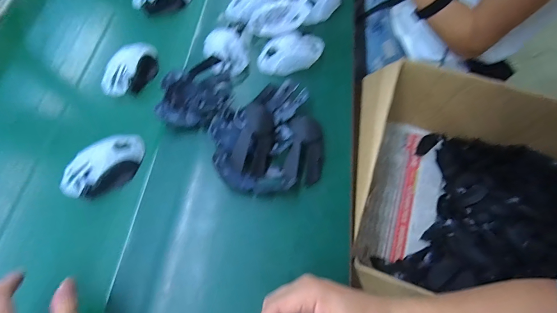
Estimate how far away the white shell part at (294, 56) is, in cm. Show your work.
Opposite edges: (256, 64), (323, 42)
Physical size: about 12.6 cm
Apparent size = sqrt((323 - 256)^2 + (64 - 42)^2) = 71 px
Focal length: about 290 px
Depth = focal length * physical size / apparent size = 290 * 12.6 / 71 = 51.5 cm
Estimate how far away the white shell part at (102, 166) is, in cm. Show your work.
Opposite edges: (59, 185), (145, 147)
Physical size: about 14.0 cm
Apparent size = sqrt((145 - 59)^2 + (185 - 147)^2) = 94 px
Depth = focal length * physical size / apparent size = 290 * 14.0 / 94 = 43.2 cm
